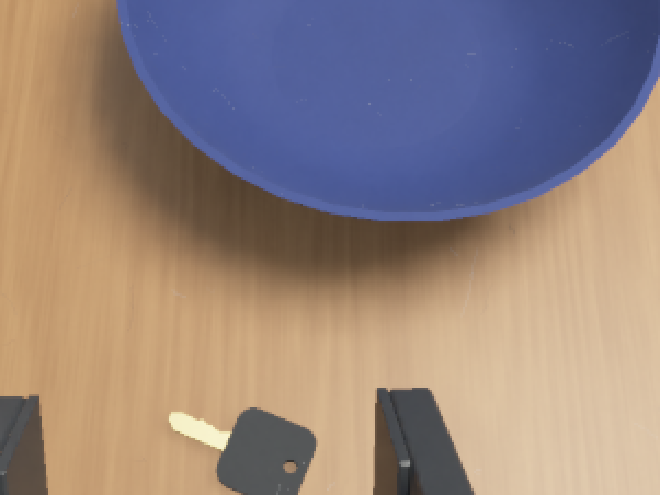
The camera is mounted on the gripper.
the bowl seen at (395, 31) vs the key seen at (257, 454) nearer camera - the key
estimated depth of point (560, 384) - 0.316 m
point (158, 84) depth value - 0.304 m
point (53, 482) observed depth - 0.291 m
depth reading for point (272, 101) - 0.349 m
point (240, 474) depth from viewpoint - 0.294 m
